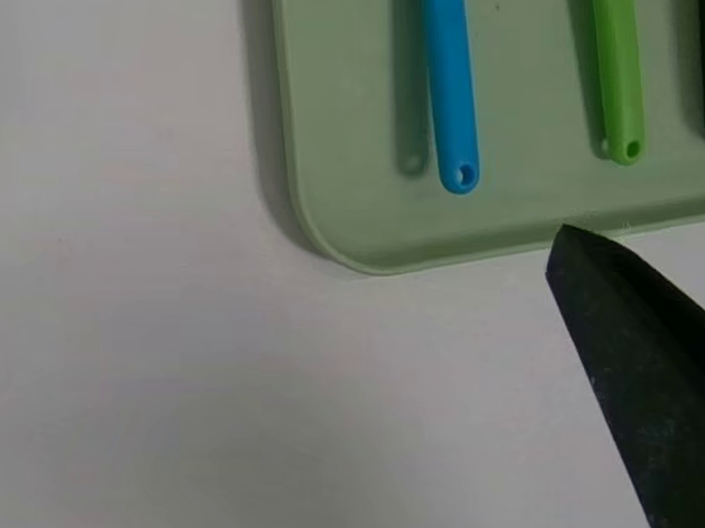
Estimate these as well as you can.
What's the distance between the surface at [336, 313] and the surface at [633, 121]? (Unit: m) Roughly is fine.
About 0.13 m.
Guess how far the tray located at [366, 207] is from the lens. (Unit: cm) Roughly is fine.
I'd say 29 cm.
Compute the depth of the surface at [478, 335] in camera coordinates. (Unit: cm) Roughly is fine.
It's roughly 32 cm from the lens.
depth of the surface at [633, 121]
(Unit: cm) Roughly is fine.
32 cm from the camera.
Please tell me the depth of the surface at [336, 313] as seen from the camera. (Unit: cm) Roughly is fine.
About 29 cm.
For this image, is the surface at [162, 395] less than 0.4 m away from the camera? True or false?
true
